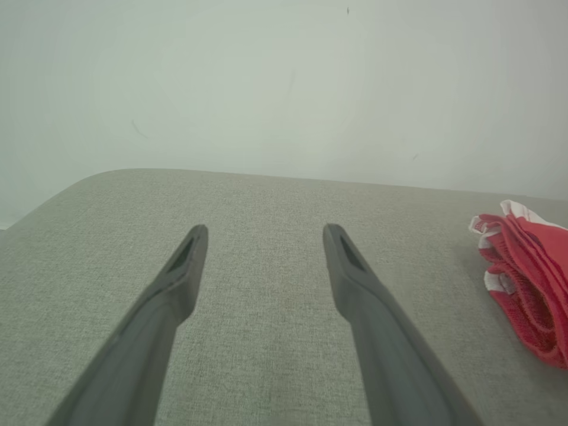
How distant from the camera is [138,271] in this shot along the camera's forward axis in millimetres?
246

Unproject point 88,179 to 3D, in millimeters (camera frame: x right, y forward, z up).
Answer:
(-307, 427, 53)

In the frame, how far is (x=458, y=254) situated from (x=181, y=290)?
1.001 feet

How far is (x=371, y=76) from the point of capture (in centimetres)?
55.8

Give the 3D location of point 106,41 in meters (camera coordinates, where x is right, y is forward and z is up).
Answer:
(-0.339, 0.524, 0.330)

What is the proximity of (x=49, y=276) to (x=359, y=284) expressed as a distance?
0.283m

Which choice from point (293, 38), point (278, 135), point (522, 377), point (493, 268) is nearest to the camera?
point (522, 377)

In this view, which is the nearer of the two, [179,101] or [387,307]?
[387,307]

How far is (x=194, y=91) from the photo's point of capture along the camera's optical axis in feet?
1.865

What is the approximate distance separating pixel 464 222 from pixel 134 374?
404 mm

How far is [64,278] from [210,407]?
0.179m

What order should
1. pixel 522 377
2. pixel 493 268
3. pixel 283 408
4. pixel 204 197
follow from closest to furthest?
pixel 283 408 → pixel 522 377 → pixel 493 268 → pixel 204 197

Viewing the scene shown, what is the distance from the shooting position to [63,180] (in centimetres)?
65.3

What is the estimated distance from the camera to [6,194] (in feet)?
2.203

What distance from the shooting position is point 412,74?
1.822 feet

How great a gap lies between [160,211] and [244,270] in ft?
0.491

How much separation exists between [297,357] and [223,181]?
0.296 meters

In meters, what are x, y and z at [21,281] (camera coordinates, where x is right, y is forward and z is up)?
(-0.236, 0.232, -0.061)

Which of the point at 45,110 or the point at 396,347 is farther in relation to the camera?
the point at 45,110

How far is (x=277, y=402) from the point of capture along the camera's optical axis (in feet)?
0.563

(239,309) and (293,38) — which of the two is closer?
(239,309)

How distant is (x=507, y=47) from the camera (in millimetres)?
534

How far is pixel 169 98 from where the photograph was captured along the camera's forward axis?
1.885 ft
